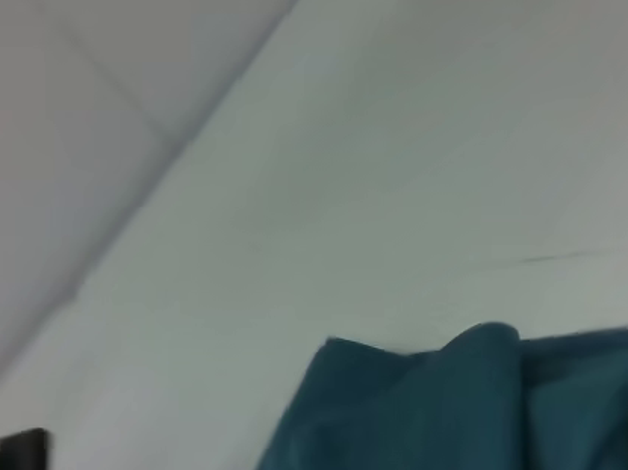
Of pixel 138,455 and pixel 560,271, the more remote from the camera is pixel 138,455.
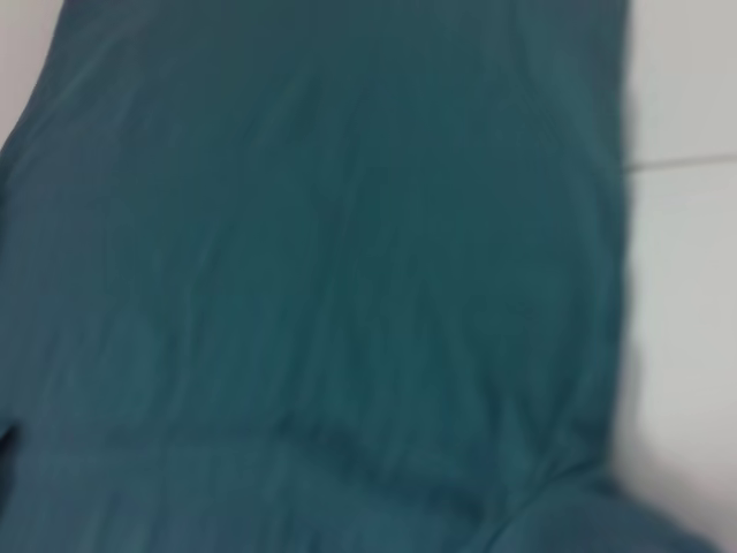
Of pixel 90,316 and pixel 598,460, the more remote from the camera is pixel 90,316.
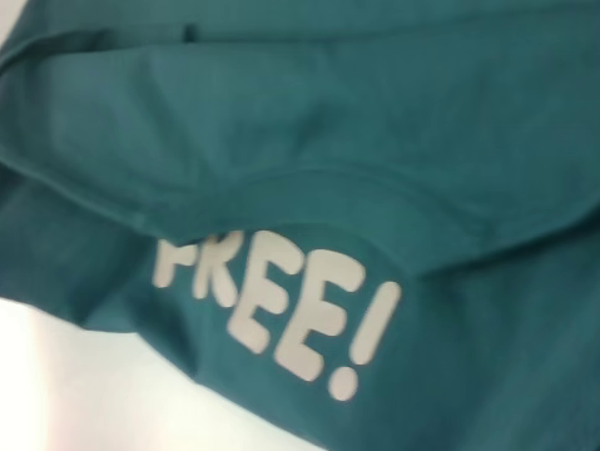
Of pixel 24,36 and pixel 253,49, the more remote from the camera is pixel 24,36.
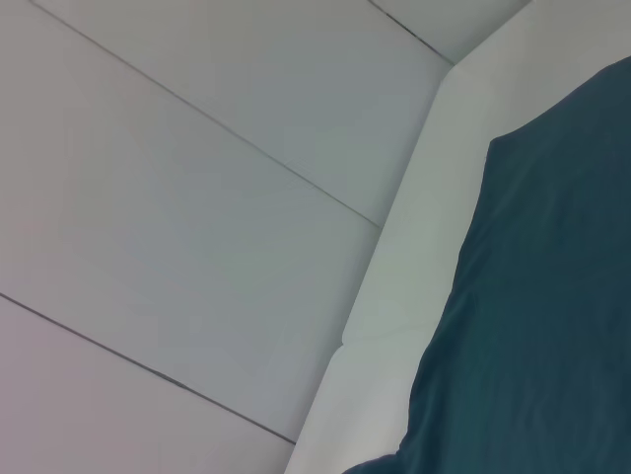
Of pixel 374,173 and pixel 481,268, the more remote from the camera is pixel 374,173.
